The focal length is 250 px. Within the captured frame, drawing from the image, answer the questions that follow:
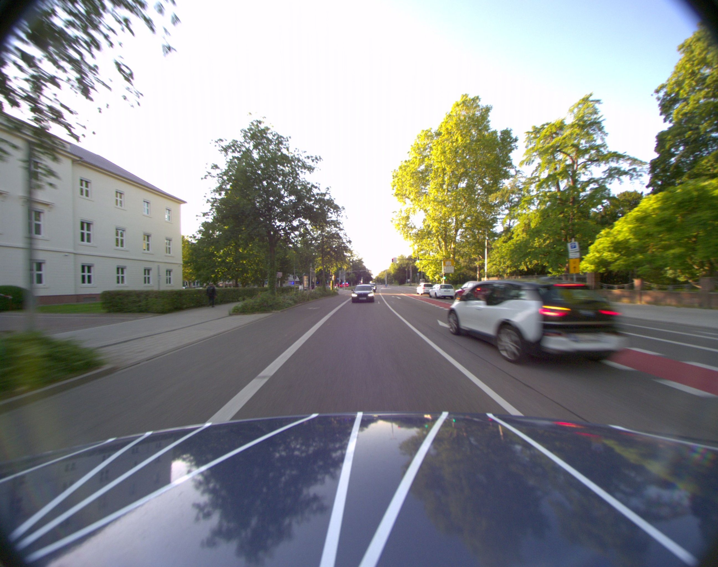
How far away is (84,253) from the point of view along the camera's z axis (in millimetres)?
23459

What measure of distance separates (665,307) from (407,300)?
50.3 feet

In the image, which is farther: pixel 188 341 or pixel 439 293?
pixel 439 293

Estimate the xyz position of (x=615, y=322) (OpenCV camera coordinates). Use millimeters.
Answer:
(3490, 489, 3452)

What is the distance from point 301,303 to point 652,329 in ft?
64.7

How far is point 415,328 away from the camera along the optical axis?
29.3ft

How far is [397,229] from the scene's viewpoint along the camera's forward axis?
138 ft

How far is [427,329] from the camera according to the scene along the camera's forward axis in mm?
8734

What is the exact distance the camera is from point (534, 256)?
23.1 metres

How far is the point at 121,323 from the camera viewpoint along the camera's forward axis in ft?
39.7

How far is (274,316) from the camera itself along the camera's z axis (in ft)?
44.9

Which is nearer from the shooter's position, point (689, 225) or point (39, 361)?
point (39, 361)

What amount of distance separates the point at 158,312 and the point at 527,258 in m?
29.3

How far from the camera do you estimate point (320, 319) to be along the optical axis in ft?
39.1

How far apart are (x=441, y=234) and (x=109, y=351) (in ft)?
144

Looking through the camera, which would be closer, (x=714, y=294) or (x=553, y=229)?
(x=714, y=294)

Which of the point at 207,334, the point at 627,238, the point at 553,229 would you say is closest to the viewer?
the point at 207,334

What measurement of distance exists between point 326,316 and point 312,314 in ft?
4.27

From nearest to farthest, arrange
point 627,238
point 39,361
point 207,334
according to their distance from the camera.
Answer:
point 39,361
point 207,334
point 627,238

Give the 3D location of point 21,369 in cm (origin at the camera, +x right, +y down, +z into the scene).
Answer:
(-534, 131, 397)

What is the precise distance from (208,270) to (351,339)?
24930 millimetres

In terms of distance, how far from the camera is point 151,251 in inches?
1196

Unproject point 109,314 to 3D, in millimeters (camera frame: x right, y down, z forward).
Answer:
(-14267, 1577, 14357)
